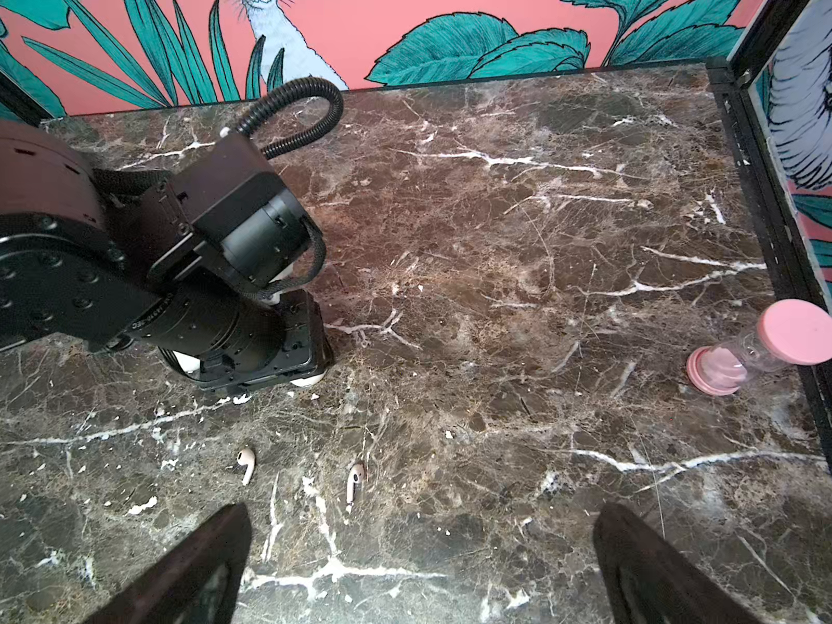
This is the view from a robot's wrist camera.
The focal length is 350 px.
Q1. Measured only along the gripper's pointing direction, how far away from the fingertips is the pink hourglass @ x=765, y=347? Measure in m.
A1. 0.149 m forward.

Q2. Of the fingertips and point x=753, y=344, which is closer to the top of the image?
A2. Point x=753, y=344 is closer to the top edge than the fingertips.

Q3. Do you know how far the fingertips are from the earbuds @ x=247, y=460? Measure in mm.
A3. It measures 324 mm.

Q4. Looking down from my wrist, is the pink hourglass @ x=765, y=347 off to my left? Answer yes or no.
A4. No.

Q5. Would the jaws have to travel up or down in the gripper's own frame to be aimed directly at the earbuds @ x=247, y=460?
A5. It's down in the gripper's frame.

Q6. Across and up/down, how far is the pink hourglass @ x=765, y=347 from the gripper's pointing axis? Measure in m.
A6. Move 0.247 m right and 0.037 m down.

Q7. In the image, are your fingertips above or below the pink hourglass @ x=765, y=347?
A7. The fingertips appear below the pink hourglass @ x=765, y=347 in the image.

